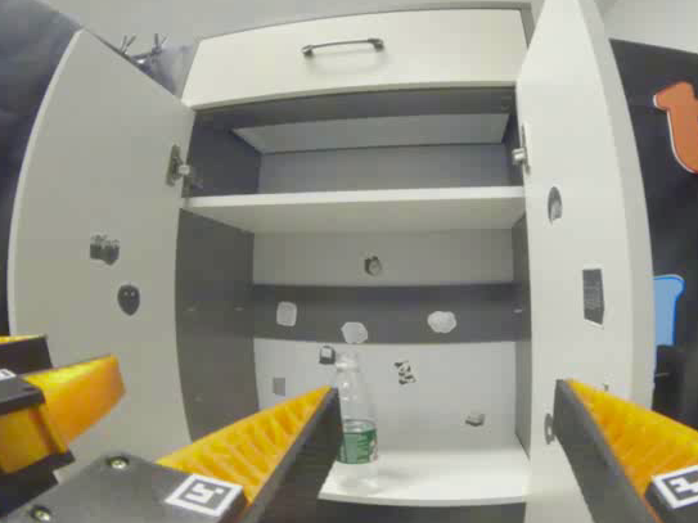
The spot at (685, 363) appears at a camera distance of 65.7 cm.
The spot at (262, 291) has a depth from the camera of 83.2 cm.
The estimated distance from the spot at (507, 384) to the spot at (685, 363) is 42.9 cm.
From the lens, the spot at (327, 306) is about 80.5 cm away.
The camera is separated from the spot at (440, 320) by 74.9 cm.
